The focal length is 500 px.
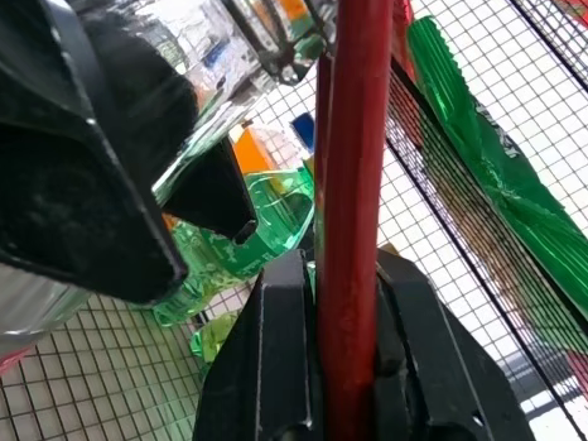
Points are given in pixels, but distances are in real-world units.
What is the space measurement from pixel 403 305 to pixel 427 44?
14.2cm

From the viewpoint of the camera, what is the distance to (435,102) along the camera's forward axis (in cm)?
18.8

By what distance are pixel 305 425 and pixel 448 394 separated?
0.018m

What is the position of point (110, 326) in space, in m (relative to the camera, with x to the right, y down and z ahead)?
(-0.107, 0.062, 0.287)

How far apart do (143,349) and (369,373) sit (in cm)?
26.7

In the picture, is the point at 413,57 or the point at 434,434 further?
the point at 413,57

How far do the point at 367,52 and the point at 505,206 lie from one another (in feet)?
0.435

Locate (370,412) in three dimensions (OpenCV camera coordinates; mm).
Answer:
(10, 24, 63)

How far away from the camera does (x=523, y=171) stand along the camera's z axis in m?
0.185

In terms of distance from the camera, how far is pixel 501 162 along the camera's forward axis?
0.180m

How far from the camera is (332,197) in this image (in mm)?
61

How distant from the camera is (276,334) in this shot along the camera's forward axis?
69 millimetres

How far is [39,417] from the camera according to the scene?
20.9 cm

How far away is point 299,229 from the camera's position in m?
0.312

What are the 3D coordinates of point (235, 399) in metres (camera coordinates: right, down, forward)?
(-0.007, 0.022, 0.061)

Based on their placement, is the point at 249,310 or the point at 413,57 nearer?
the point at 249,310

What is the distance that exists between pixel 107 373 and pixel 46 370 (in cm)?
4.1

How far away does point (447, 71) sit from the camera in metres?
0.184

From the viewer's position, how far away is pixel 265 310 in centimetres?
7.3
